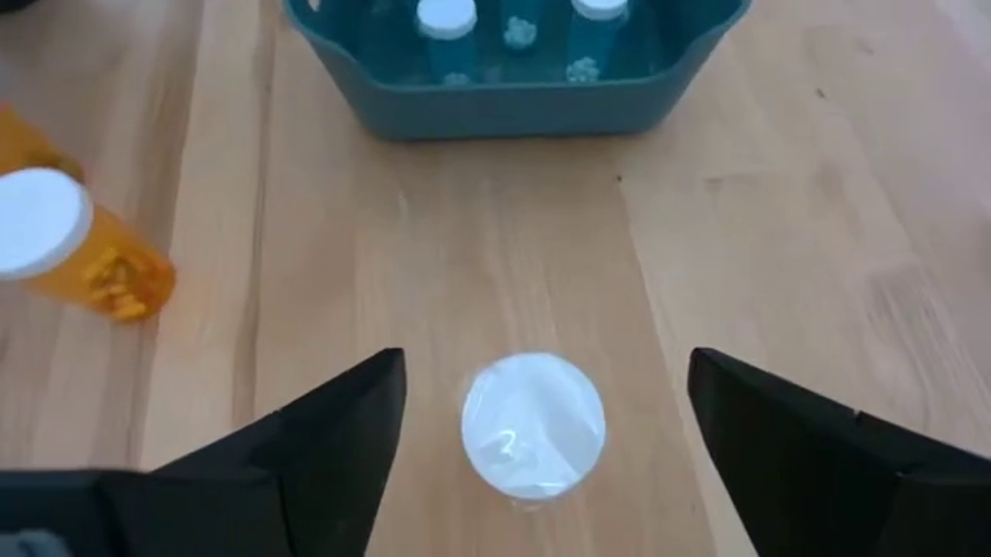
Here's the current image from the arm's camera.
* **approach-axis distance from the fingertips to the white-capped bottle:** 31 mm
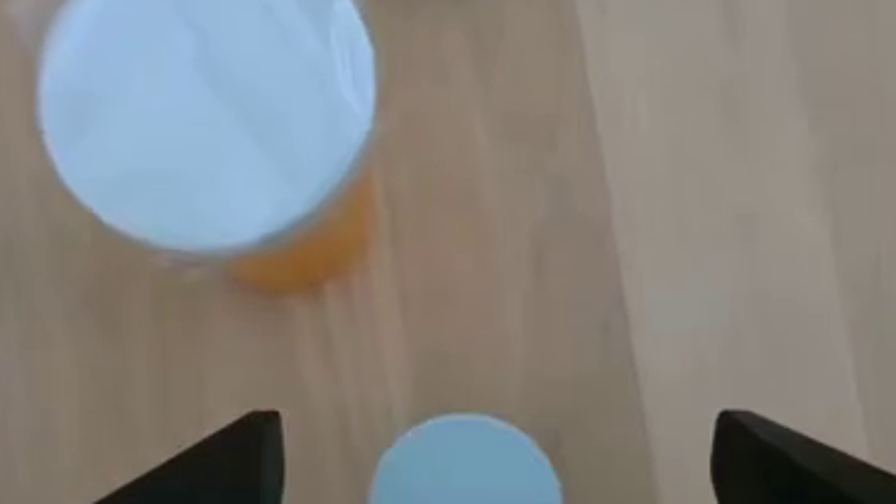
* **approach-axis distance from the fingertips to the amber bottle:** 10 mm
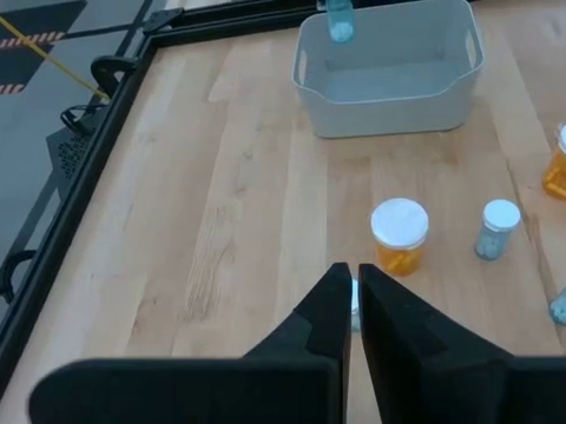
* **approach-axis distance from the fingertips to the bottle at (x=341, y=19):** 271 mm
